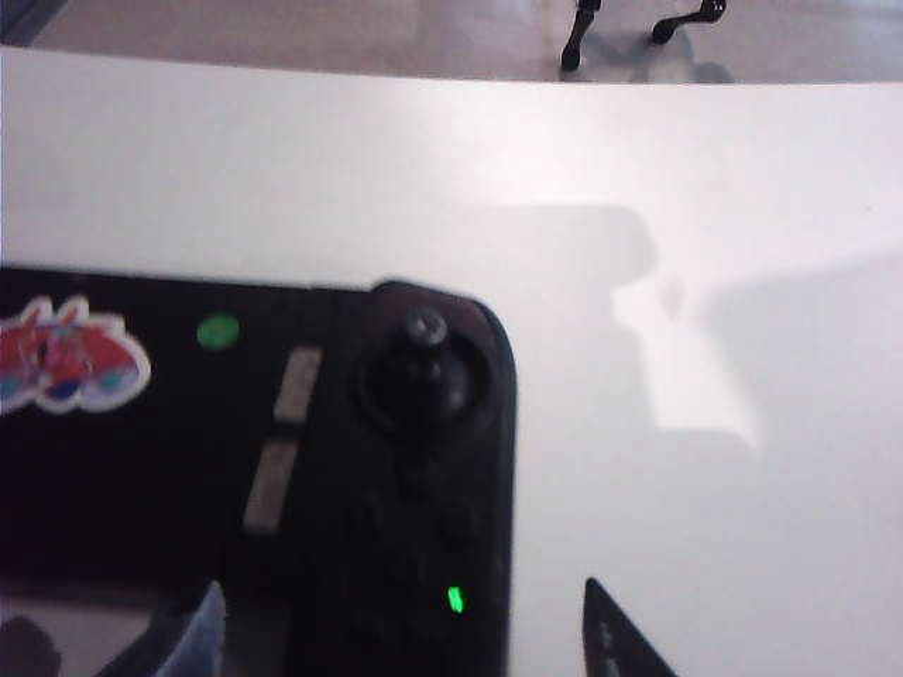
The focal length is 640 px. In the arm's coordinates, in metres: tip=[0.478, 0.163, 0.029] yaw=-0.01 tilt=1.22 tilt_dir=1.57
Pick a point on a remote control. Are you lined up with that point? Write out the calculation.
Remote control: pixel (302, 447)
Spot straight below the gripper: (408, 621)
Error right in the image ≈ -0.025 m
Error up in the image ≈ 0.034 m
Image right, in the arm's axes = (cos(yaw), sin(yaw)) = (cos(-0.01), sin(-0.01)) = (1.000, -0.010)
Image up, in the arm's axes = (-sin(yaw), cos(yaw)) = (0.010, 1.000)
Move = error right × image right + error up × image up = -0.025 × (1.000, -0.010) + 0.034 × (0.010, 1.000) = (-0.025, 0.034) m
Target = tip + move = (0.478, 0.163) + (-0.025, 0.034) = (0.453, 0.197) m
Distance to move = √((-0.025)² + 0.034²) = 0.042 m
Lined up (within 0.02 m)? 0.042 ≥ 0.02, so no
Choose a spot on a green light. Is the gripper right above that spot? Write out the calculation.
Green light: pixel (217, 330)
Spot straight below the gripper: (408, 621)
Error right in the image ≈ -0.053 m
Error up in the image ≈ 0.067 m
Image right, in the arm's axes = (cos(yaw), sin(yaw)) = (cos(-0.01), sin(-0.01)) = (1.000, -0.010)
Image up, in the arm's axes = (-sin(yaw), cos(yaw)) = (0.010, 1.000)
Move = error right × image right + error up × image up = -0.053 × (1.000, -0.010) + 0.067 × (0.010, 1.000) = (-0.052, 0.068) m
Target = tip + move = (0.478, 0.163) + (-0.052, 0.068) = (0.426, 0.231) m
Distance to move = √((-0.052)² + 0.068²) = 0.086 m
Lined up (within 0.02 m)? 0.086 ≥ 0.02, so no
